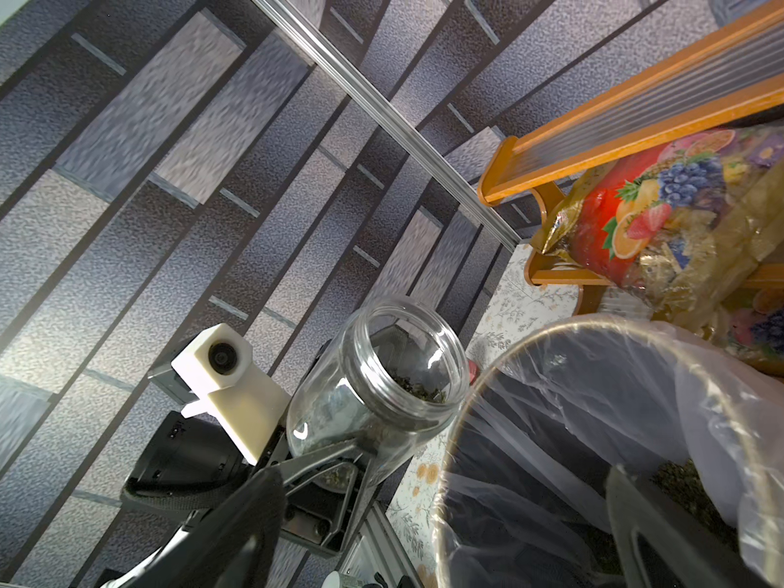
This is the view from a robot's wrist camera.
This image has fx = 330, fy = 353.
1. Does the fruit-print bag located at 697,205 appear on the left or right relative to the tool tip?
right
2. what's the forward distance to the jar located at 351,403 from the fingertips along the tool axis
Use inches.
2.3 inches
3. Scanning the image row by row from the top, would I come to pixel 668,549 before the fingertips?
no
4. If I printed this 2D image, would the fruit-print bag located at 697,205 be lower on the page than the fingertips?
no
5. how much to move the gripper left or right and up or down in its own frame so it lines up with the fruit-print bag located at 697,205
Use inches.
right by 9.3 inches, up by 0.9 inches
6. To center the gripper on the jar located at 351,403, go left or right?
left
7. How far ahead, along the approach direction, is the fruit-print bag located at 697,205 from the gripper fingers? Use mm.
249 millimeters
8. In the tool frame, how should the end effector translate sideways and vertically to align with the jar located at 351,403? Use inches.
left by 1.8 inches, down by 1.1 inches
